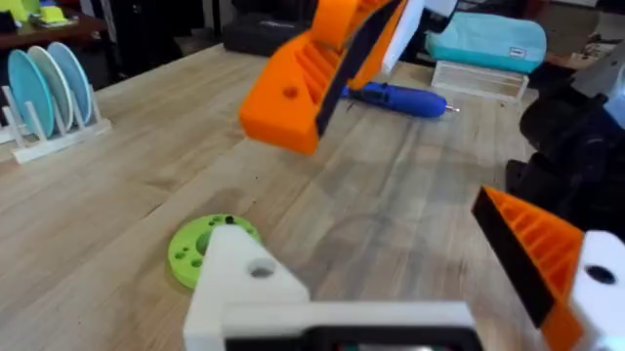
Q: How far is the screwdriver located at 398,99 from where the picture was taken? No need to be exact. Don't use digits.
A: sixty-five centimetres
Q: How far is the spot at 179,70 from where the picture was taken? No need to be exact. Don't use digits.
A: seventy-six centimetres
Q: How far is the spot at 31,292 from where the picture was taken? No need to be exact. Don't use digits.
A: thirty-two centimetres
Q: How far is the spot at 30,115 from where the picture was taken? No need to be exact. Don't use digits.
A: forty-six centimetres
